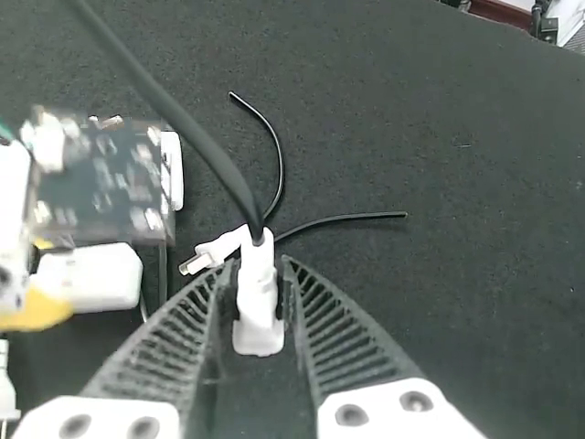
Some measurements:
Tell me how far into the scene the white two-prong plug at (255, 307) sits, measured from the camera. Measure in mm.
Around 124 mm

Which is the closer of the two, pixel (466, 33) or pixel (460, 344)?
Pixel (460, 344)

Which sits further from the lens, pixel (458, 367) or pixel (397, 86)?
Pixel (397, 86)

Is pixel (115, 409) more distant from the camera than 52 mm?
Yes

